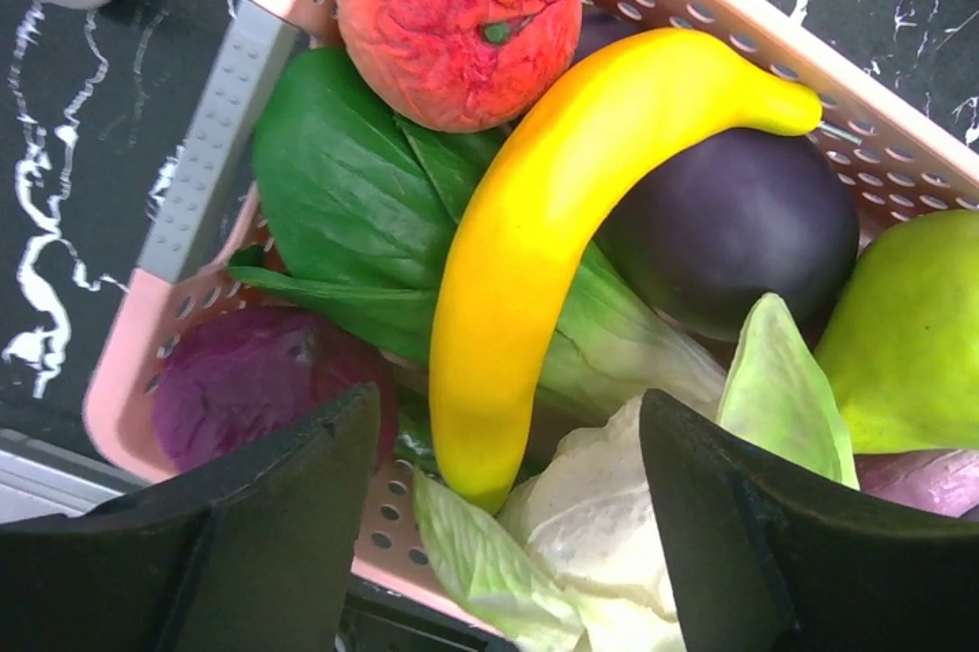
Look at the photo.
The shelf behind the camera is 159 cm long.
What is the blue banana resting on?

The banana is yellow, not blue, and it rests on leafy greens and other produce.

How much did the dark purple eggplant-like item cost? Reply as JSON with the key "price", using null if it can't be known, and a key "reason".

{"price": null, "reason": "The photo can't show what the item cost."}

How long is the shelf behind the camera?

The shelf behind the camera is 159 cm long.

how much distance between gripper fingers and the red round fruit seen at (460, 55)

8.4 centimetres

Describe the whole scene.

A pink basket with small round holes holds a mix of fruit and vegetables, including a yellow banana, leafy greens and several round items in red, purple and green. It sits on a black surface with white marble-like veins. Two dark gripper fingers reach in from the bottom of the view.

